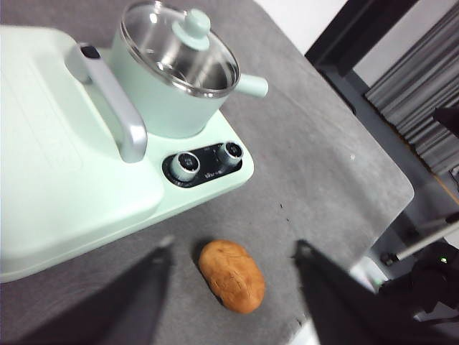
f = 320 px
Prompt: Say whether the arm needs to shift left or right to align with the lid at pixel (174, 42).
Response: left

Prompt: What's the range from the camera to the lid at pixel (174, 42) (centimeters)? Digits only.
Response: 38.6

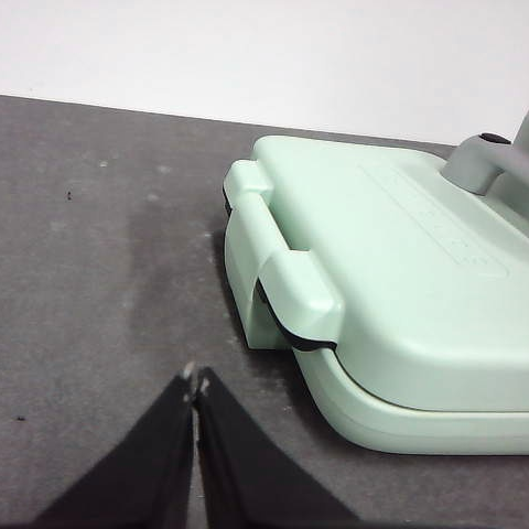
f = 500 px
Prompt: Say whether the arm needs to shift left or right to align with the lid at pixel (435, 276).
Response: right

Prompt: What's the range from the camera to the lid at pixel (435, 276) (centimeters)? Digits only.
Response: 24.4

